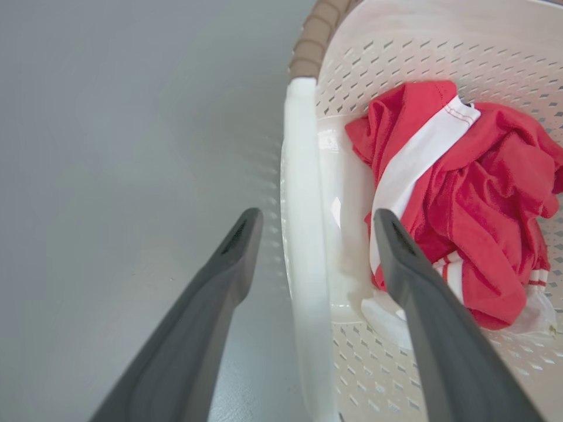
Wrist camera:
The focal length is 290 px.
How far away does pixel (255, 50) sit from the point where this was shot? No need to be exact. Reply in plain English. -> From the viewpoint of this photo, pixel (255, 50) is 9 inches away.
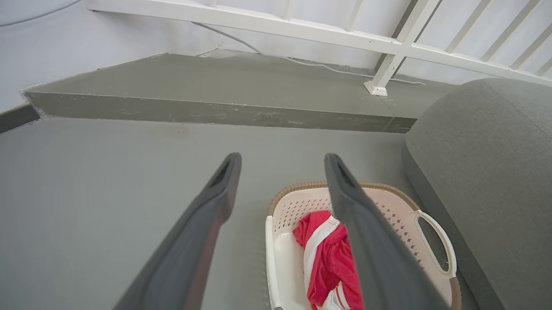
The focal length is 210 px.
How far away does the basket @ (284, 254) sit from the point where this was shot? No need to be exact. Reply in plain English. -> From the viewpoint of this photo, the basket @ (284, 254) is 16 inches away.
